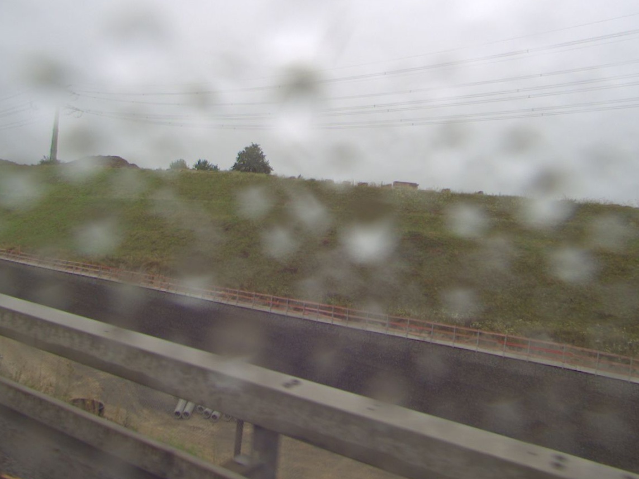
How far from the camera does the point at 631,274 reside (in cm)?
4226

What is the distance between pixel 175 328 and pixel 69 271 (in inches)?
823

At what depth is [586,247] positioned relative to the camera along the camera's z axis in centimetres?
4632

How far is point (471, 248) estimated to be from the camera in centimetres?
5024

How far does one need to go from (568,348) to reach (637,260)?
36.4 feet

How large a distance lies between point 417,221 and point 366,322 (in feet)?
58.5

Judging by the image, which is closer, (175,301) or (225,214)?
(175,301)

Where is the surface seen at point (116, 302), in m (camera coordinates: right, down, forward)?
(-22.14, 6.67, 59.76)

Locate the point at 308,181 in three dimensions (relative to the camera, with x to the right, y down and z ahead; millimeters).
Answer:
(-1506, -7790, 77237)

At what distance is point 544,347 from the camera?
1516 inches

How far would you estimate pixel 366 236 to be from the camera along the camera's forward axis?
56.9 meters

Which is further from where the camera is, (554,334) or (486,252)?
(486,252)

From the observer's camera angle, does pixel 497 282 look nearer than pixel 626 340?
No

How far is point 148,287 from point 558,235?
3992cm

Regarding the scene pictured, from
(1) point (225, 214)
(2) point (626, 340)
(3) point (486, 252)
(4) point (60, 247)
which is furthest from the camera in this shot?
(4) point (60, 247)

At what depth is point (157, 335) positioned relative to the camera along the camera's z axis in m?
54.9

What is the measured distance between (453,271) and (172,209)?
147 feet

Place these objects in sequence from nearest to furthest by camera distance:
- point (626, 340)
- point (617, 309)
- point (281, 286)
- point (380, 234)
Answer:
point (626, 340) → point (617, 309) → point (281, 286) → point (380, 234)

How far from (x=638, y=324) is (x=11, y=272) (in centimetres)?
7388

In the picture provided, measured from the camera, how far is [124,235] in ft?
243

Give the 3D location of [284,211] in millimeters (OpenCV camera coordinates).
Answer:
(-4296, -3260, 67038)

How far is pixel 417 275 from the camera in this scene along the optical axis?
48.6 m

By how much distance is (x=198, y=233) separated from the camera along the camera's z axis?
6802 cm
